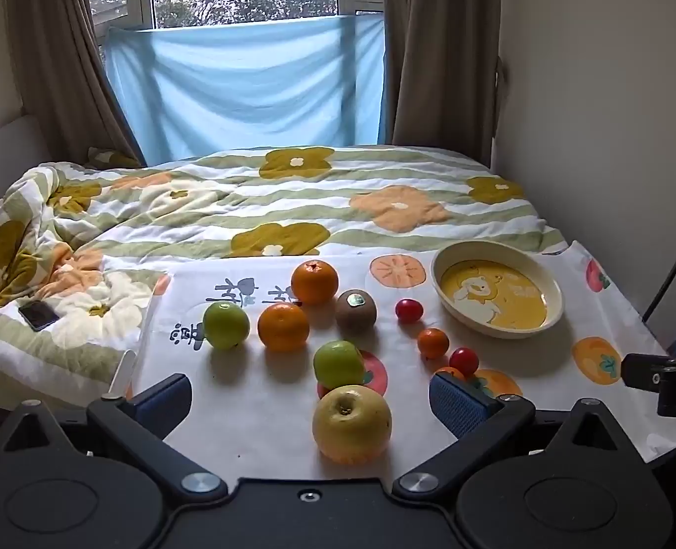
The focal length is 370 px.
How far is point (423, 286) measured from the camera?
514mm

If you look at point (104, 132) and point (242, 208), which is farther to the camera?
point (104, 132)

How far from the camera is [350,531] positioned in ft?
0.161

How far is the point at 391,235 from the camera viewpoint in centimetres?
96.1

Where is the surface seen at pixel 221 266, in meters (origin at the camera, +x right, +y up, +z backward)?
(-0.178, 0.014, -0.549)

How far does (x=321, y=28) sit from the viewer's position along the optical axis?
4.619ft

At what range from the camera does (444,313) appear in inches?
18.61

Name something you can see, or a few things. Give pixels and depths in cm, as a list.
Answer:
- blue cloth [246,83]: 151.5 cm
- phone [37,314]: 69.4 cm
- cream bowl [497,296]: 49.2 cm
- kiwi [356,309]: 42.6 cm
- yellow apple [351,423]: 28.3 cm
- white printed cloth [266,420]: 34.5 cm

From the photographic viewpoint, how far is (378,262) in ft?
1.839

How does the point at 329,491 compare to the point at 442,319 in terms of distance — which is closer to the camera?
the point at 329,491

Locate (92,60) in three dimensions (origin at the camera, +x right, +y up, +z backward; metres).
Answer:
(-1.072, 0.992, -1.181)

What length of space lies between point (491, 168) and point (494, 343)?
4.704 ft

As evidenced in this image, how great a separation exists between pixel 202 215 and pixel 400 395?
0.894 m

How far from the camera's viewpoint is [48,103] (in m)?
1.207

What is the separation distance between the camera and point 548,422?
86mm

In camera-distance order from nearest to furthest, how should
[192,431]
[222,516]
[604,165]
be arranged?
1. [222,516]
2. [192,431]
3. [604,165]

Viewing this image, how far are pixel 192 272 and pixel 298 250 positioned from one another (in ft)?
1.300

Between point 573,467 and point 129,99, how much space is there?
6.386 ft
